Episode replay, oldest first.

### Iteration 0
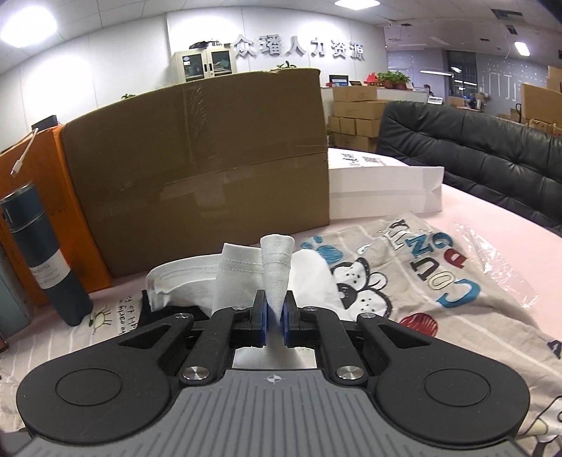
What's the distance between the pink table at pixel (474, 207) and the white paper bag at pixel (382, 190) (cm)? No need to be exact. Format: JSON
{"answer_cm": 25}

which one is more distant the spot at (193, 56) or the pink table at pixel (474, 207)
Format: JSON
{"answer": "spot at (193, 56)"}

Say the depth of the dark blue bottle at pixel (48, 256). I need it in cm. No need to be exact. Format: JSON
{"answer_cm": 27}


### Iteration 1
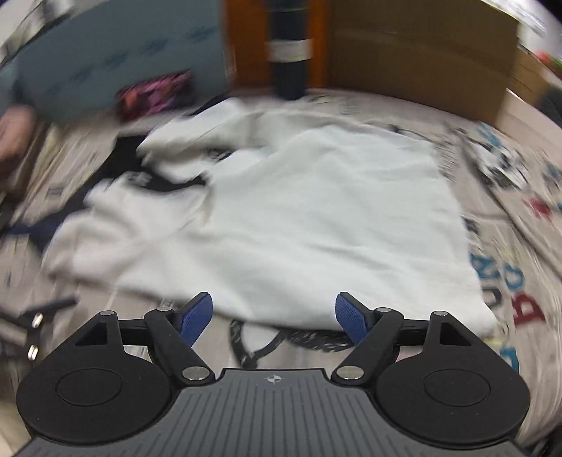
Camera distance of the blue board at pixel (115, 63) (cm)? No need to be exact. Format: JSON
{"answer_cm": 37}

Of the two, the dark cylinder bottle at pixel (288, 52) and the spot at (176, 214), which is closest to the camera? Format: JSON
{"answer": "spot at (176, 214)"}

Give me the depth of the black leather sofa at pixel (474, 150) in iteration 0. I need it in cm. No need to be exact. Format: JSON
{"answer_cm": 108}


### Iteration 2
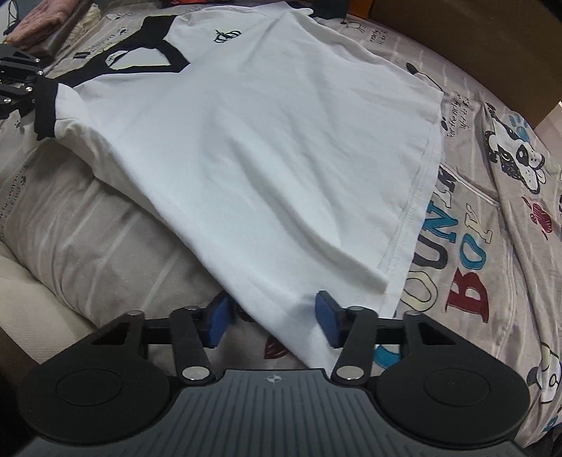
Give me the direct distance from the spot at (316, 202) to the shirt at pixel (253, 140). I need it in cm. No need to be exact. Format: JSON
{"answer_cm": 7}

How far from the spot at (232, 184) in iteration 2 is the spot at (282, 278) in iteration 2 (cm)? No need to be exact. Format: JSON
{"answer_cm": 8}

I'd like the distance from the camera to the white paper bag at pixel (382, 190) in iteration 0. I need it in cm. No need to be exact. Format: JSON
{"answer_cm": 48}

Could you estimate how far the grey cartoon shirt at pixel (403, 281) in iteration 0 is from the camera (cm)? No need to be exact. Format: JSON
{"answer_cm": 31}

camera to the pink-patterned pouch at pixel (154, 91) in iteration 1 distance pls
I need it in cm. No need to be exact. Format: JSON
{"answer_cm": 43}

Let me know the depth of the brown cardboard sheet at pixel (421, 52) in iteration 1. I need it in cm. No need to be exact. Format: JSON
{"answer_cm": 36}

